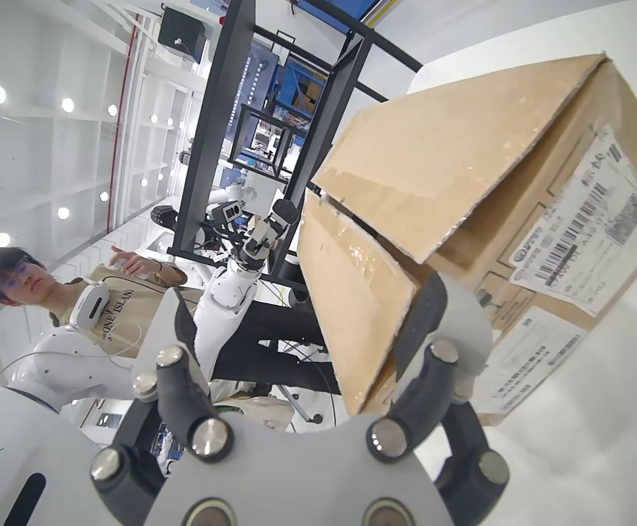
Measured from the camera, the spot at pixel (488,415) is 21.1 cm away.
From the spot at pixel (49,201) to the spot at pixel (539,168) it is 544.5 cm.
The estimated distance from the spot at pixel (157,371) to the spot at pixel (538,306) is 21.3 cm.
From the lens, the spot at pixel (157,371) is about 7.6 cm away.
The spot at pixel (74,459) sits 28.4 cm from the camera.
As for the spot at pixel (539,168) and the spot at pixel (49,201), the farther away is the spot at pixel (49,201).
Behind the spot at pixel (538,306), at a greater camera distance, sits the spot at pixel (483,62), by 19.3 cm.
